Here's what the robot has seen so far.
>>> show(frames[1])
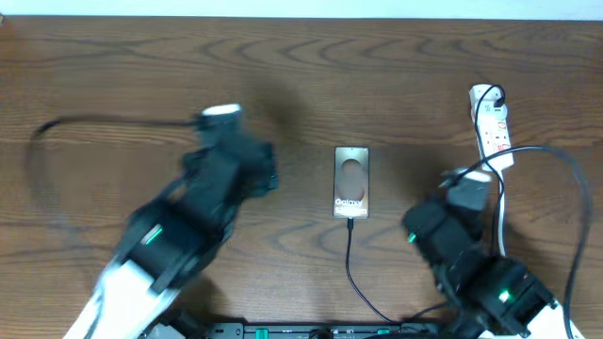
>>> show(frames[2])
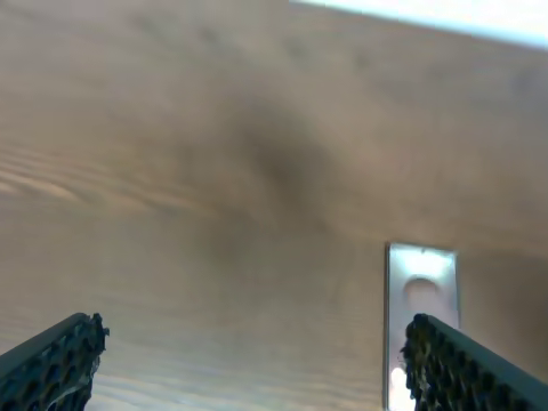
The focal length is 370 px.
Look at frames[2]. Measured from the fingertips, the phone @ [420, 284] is 36.1 centimetres away.
